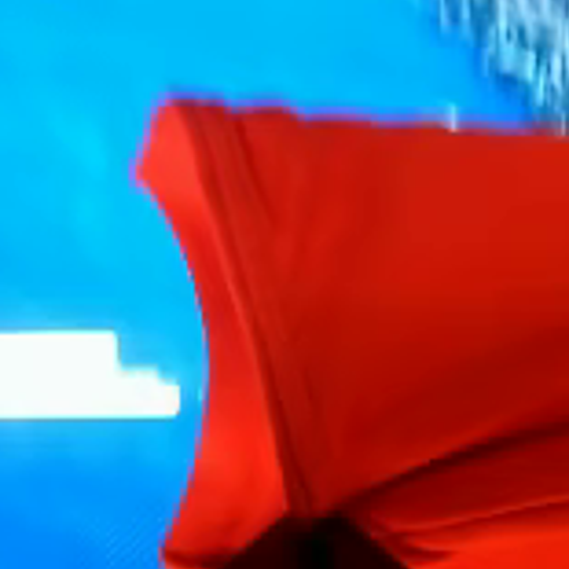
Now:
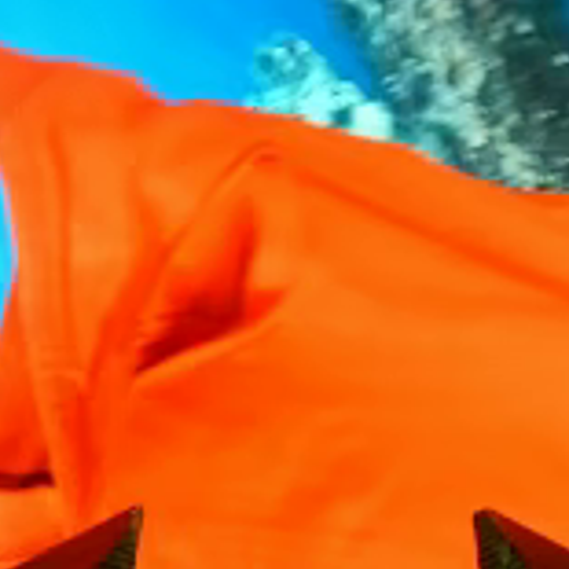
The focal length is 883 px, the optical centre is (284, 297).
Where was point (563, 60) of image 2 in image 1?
out of view
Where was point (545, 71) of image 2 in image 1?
out of view
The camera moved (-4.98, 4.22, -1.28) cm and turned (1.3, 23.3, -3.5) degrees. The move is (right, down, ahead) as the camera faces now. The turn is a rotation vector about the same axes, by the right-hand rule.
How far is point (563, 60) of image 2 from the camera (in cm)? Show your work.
In image 1: out of view, so can't triangulate
Estimated depth ≈ 30.7 cm
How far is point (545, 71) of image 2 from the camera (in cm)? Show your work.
In image 1: out of view, so can't triangulate
Estimated depth ≈ 30.5 cm
